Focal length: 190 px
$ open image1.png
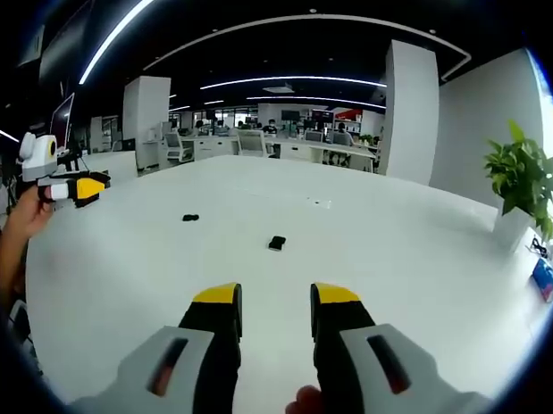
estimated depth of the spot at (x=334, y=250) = 0.9 ft
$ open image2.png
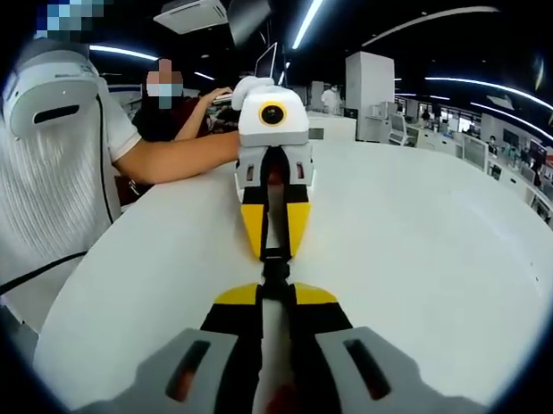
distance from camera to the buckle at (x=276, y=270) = 0.5 ft
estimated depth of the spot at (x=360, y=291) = 0.4 ft
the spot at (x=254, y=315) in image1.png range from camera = 0.6 ft
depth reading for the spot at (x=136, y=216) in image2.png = 0.7 ft
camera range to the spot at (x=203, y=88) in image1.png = 15.1 ft
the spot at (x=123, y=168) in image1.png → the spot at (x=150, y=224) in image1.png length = 6.3 ft
